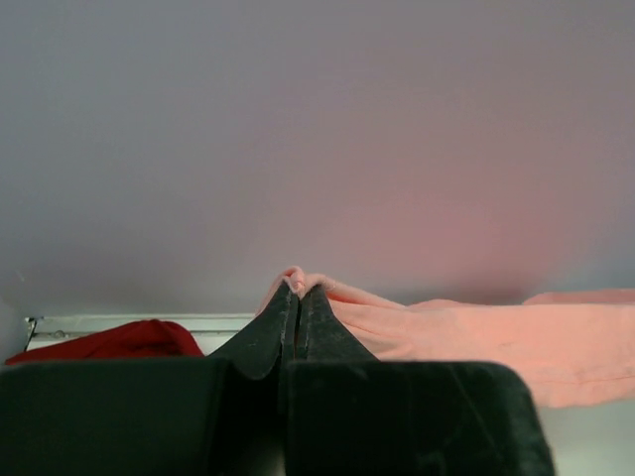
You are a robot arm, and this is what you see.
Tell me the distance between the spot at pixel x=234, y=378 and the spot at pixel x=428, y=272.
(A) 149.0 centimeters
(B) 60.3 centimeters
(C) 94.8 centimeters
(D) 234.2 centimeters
B
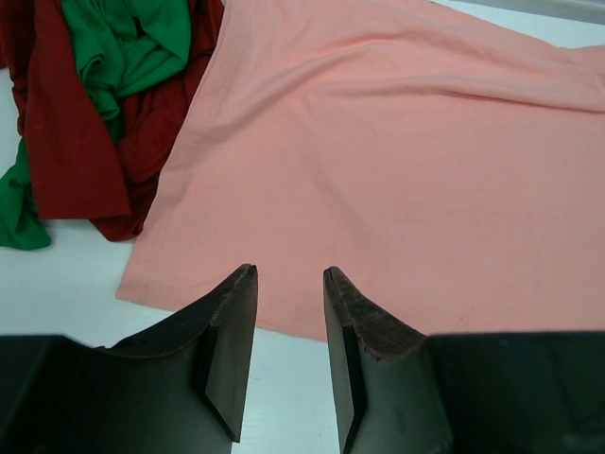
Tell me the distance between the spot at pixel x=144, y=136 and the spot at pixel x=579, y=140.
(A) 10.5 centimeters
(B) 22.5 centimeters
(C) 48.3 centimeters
C
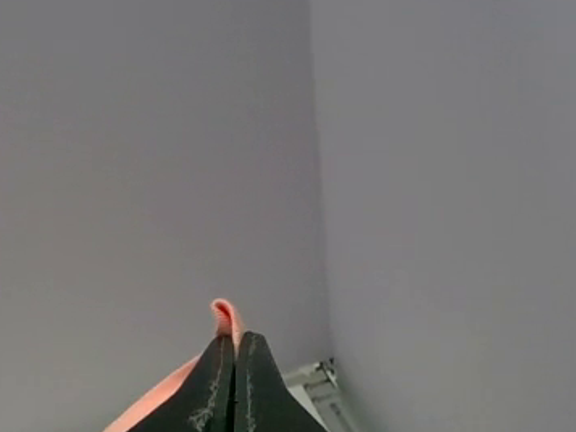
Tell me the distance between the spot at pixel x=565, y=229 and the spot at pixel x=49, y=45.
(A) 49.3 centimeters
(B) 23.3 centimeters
A
